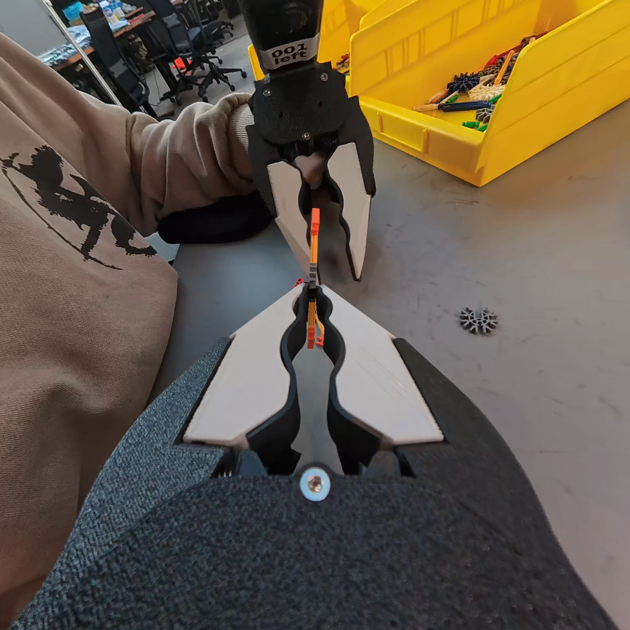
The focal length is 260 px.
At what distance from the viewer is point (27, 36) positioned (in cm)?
192.0

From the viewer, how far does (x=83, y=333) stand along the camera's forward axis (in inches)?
7.55

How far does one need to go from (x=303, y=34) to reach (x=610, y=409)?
0.272 metres

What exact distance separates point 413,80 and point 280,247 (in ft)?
0.931

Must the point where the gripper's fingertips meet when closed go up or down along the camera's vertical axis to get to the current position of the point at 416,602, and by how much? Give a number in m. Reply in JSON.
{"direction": "down", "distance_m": 0.056}

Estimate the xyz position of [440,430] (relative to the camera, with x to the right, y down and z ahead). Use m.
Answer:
(0.031, 0.029, 0.066)

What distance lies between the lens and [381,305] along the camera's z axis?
0.703 feet

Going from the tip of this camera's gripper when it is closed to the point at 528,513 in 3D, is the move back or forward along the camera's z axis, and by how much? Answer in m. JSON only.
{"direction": "back", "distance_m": 0.101}

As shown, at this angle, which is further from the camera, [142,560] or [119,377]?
[119,377]

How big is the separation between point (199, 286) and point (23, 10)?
318.1 cm

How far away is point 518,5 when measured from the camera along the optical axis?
33.5 centimetres

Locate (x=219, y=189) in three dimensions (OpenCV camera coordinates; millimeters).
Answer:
(-118, -155, 326)

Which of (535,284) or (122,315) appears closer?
(535,284)

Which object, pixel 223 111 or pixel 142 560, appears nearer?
pixel 142 560

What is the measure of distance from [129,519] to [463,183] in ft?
1.080

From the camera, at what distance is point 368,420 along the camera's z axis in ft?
0.224

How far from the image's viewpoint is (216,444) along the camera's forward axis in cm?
6.3

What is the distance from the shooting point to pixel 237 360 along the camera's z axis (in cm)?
8.6

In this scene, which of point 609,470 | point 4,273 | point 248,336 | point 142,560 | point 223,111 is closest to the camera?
point 142,560

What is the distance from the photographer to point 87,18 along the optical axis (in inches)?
89.99

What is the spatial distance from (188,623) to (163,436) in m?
0.036

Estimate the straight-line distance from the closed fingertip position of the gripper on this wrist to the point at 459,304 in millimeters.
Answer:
115

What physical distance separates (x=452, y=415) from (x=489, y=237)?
207 mm

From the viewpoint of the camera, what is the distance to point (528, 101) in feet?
0.645

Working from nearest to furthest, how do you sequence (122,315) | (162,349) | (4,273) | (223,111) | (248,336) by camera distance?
(248,336)
(4,273)
(122,315)
(162,349)
(223,111)

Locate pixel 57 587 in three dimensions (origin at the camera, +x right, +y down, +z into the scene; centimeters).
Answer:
(-4.1, 4.4, 4.2)

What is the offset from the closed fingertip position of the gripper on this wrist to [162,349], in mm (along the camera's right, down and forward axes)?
(-140, 46, 89)
